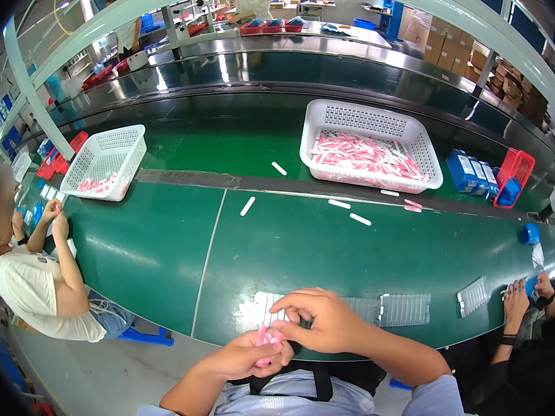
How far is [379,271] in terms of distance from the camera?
39.2cm

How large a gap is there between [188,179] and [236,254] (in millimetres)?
246

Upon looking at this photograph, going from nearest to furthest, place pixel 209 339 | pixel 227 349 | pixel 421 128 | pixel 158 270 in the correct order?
pixel 227 349, pixel 209 339, pixel 158 270, pixel 421 128

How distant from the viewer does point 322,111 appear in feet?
1.866

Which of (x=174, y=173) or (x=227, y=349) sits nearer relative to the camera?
(x=227, y=349)

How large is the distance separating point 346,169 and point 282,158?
6.80 inches

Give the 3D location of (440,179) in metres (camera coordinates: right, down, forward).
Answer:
(0.392, -0.066, 0.402)

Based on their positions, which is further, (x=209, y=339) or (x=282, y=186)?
(x=282, y=186)

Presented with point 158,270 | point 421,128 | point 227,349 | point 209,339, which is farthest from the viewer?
point 421,128

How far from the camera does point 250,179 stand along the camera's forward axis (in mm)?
510

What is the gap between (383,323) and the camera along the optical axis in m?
0.330

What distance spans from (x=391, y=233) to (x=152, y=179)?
0.638m

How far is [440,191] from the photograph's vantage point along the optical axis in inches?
20.02

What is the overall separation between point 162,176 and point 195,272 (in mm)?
296

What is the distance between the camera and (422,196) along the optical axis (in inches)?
18.64

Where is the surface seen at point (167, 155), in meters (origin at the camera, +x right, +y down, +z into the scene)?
(-0.341, -0.160, 0.583)

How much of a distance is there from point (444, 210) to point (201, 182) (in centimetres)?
64.6

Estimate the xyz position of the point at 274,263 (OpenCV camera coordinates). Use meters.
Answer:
(-0.007, 0.109, 0.414)

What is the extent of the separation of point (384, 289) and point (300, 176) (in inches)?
12.77

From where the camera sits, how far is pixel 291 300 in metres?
0.265

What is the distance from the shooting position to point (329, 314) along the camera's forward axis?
238 mm

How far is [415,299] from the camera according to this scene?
13.55 inches

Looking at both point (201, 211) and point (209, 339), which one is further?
point (201, 211)
